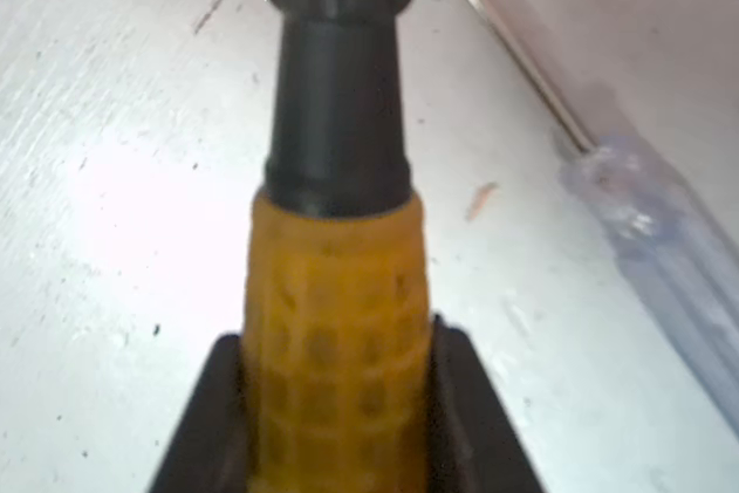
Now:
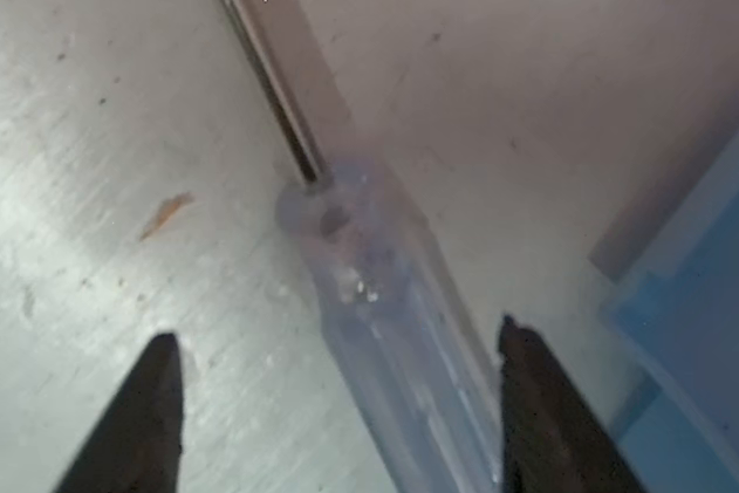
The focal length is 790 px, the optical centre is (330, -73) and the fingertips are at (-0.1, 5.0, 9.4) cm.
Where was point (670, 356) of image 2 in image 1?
out of view
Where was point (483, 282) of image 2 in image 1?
out of view
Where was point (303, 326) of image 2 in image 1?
[604, 276]
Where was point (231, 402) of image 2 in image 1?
[561, 349]
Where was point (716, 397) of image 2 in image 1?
out of view
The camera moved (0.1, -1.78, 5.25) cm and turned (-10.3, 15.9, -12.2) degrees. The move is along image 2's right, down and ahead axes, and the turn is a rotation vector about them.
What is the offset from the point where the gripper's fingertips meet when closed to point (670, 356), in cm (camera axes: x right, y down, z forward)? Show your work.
In image 1: out of view, so can't triangulate
Depth by eye ~ 11.8 cm
Right of the camera ~ 5.1 cm
Down from the camera ~ 6.0 cm
From the fingertips = (right, down, depth) - fingertips = (5.1, 6.0, 11.8) - (-0.1, 5.0, 9.4) = (5.2, 1.0, 2.4) cm
Would closing now pinch that exact spot? no
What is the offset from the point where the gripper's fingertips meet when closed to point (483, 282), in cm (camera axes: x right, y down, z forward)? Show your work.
In image 1: out of view, so can't triangulate
Depth by eye ~ 12.9 cm
Right of the camera ~ 2.5 cm
Down from the camera ~ 5.5 cm
From the fingertips = (right, down, depth) - fingertips = (2.5, 5.5, 12.9) - (-0.1, 5.0, 9.4) = (2.6, 0.5, 3.5) cm
Would closing now pinch that exact spot? no
